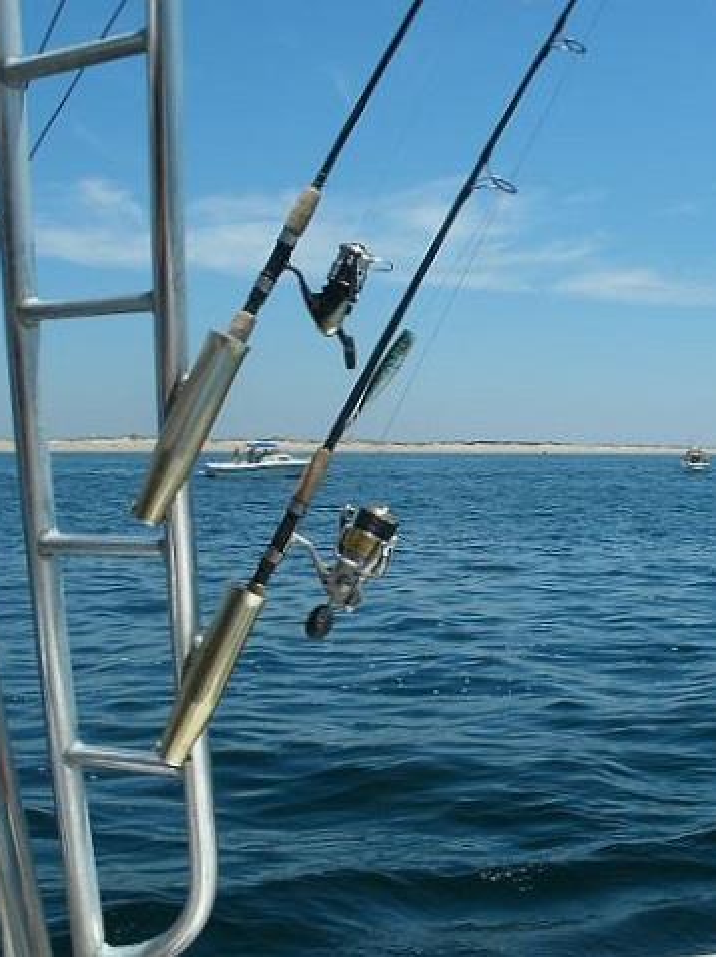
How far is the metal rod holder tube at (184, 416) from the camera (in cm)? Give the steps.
Edge pixels: (231, 331), (142, 522)
Physical size ≈ 37.1 cm
Size in pixels = √((231 − 142)² + (522 − 331)²) = 211 px
Focal length ≈ 1340 px
Distance = focal length × physical size / size in pixels = 1340 × 37.1 / 211 = 235.6 cm
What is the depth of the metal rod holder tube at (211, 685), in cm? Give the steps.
Edge pixels: (247, 586), (165, 764)
Physical size ≈ 36.5 cm
Size in pixels = √((247 − 165)² + (764 − 586)²) = 196 px
Distance = focal length × physical size / size in pixels = 1340 × 36.5 / 196 = 249.5 cm
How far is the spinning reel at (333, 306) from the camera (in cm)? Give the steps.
Edge pixels: (301, 271), (346, 368)
Physical size ≈ 21.2 cm
Size in pixels = √((346 − 301)² + (368 − 271)²) = 107 px
Distance = focal length × physical size / size in pixels = 1340 × 21.2 / 107 = 265.5 cm
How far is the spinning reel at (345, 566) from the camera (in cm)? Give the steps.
Edge pixels: (304, 625), (399, 535)
Physical size ≈ 26.7 cm
Size in pixels = √((399 − 304)² + (625 − 535)²) = 131 px
Distance = focal length × physical size / size in pixels = 1340 × 26.7 / 131 = 273.1 cm
